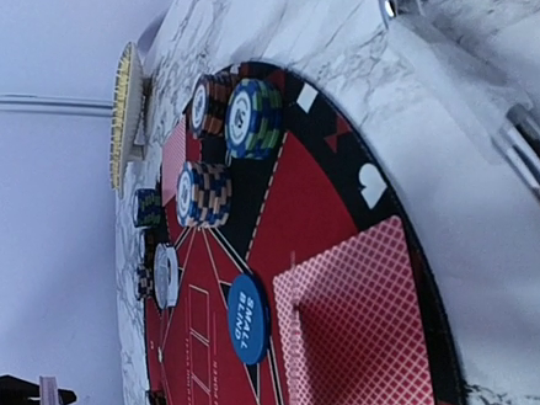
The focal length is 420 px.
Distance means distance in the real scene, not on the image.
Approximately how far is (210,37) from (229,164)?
0.12 meters

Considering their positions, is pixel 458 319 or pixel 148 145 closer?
pixel 458 319

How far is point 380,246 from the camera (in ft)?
0.44

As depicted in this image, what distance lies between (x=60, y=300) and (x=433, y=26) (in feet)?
2.88

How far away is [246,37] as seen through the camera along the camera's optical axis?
0.25 metres

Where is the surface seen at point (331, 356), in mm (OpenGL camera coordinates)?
(23, -58, -152)

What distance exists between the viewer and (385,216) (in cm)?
13.2

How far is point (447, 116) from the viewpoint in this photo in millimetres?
113

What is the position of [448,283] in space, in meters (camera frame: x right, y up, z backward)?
(0.050, -0.022, -0.110)

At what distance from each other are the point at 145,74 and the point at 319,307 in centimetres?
51.8

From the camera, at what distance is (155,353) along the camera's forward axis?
1.486ft

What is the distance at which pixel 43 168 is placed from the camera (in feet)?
2.66

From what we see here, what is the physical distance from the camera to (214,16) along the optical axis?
31.4 cm

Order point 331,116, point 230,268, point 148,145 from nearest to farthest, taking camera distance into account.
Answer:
point 331,116
point 230,268
point 148,145

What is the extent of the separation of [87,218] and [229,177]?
69.0 cm

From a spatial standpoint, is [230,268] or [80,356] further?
[80,356]

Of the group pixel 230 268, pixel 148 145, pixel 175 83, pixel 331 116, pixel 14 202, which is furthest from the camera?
pixel 14 202

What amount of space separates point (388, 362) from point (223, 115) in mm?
163

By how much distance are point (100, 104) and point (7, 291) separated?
1.450 feet

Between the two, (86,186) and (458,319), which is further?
(86,186)

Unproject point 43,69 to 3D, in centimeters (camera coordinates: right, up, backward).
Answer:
(-41.5, 24.8, -68.2)

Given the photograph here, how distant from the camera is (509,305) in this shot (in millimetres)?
91

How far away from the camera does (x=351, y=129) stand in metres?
0.15
